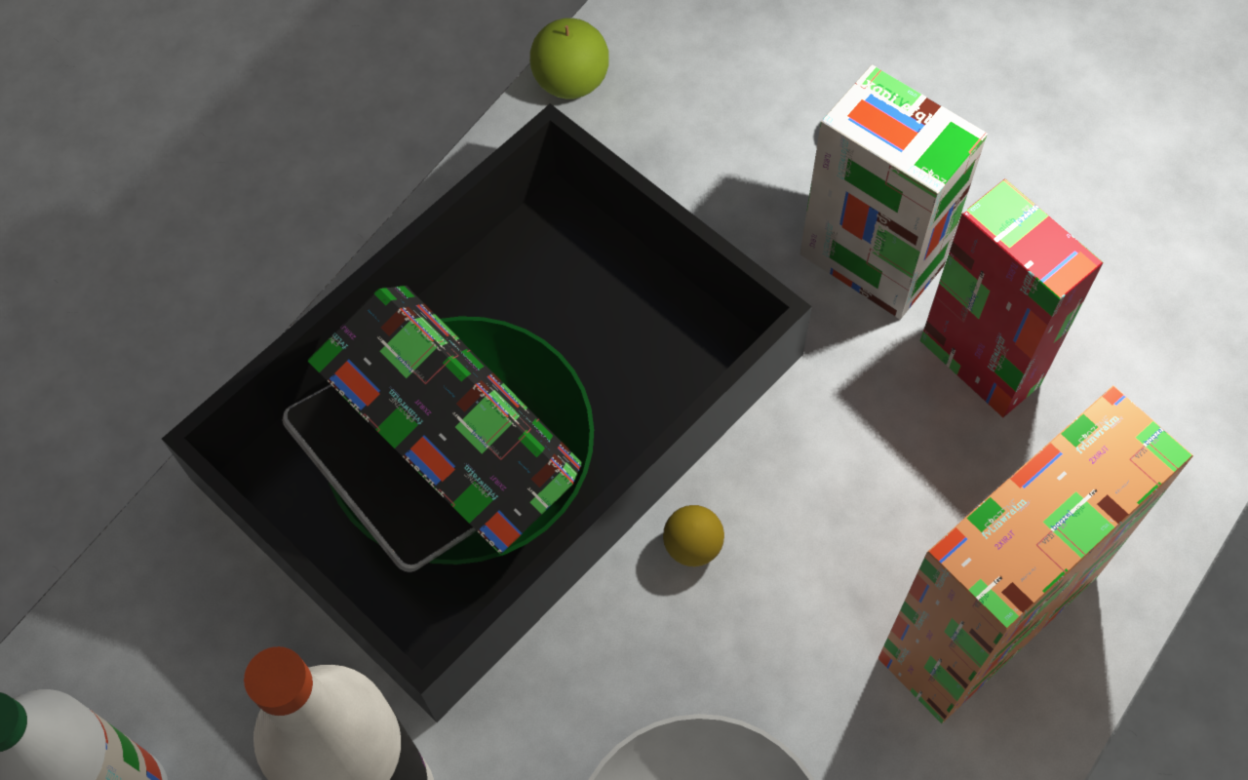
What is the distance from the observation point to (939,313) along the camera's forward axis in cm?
109.7

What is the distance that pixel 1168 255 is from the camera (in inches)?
46.34

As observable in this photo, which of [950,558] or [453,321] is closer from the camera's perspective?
[950,558]

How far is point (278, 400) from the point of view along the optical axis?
1112 mm

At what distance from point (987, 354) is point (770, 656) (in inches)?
10.31

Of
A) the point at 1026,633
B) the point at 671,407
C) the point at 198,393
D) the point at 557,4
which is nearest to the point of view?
the point at 1026,633

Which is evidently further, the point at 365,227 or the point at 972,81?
the point at 365,227

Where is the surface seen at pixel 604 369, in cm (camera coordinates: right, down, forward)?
(-1.4, -1.6, 114.2)

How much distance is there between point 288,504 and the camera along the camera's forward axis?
110.1 cm

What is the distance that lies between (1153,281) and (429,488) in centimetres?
57.2

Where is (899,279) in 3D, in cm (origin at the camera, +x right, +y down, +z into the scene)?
(20.1, -8.1, 111.4)

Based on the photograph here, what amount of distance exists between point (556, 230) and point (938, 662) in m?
0.457

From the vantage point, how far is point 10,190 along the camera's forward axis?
90.82 inches

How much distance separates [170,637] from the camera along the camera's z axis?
106.3cm

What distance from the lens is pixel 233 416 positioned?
1.078 metres

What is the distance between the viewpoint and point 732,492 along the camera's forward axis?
1100 millimetres

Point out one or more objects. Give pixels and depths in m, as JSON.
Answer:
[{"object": "box", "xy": [447, 414], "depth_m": 0.965}]

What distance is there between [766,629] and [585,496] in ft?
0.525
